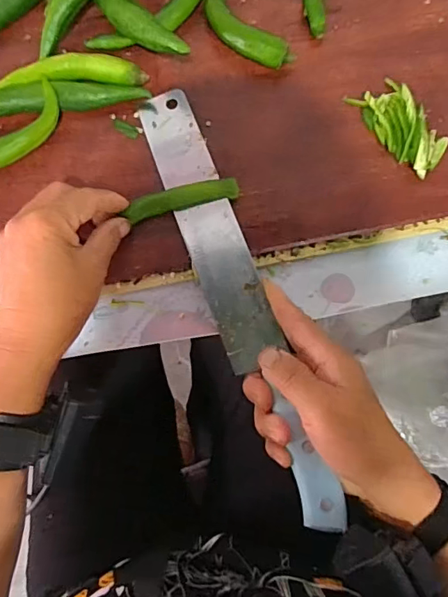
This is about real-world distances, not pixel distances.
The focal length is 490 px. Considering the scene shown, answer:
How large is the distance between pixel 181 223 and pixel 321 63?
178 millimetres

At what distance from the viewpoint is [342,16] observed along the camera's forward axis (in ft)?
1.34

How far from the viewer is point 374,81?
398 millimetres

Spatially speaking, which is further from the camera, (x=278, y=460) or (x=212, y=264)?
(x=212, y=264)

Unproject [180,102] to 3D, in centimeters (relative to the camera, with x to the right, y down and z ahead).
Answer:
(-3.6, -15.8, 39.1)

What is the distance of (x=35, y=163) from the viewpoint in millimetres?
383

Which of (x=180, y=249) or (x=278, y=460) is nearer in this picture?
(x=278, y=460)

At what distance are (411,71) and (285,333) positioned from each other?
240 mm

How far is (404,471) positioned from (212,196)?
228mm

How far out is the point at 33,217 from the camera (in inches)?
11.65

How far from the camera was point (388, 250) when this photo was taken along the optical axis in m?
0.38

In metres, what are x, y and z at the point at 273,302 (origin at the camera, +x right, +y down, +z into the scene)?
(0.035, 0.003, 0.348)

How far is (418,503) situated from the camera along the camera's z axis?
0.30 m

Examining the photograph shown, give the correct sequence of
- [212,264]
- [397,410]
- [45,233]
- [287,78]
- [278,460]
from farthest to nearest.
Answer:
[397,410], [287,78], [212,264], [278,460], [45,233]

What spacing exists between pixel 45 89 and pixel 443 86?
314mm

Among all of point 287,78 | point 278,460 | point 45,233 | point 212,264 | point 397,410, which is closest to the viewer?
point 45,233

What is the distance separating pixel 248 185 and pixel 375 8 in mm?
189

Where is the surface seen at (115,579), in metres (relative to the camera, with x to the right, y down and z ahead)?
(-0.092, 0.237, 0.403)

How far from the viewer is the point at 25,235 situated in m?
0.30

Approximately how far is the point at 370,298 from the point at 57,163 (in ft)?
0.87

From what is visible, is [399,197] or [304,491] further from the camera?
[399,197]

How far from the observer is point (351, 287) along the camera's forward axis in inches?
14.60

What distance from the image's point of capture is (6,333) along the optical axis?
29.4 centimetres
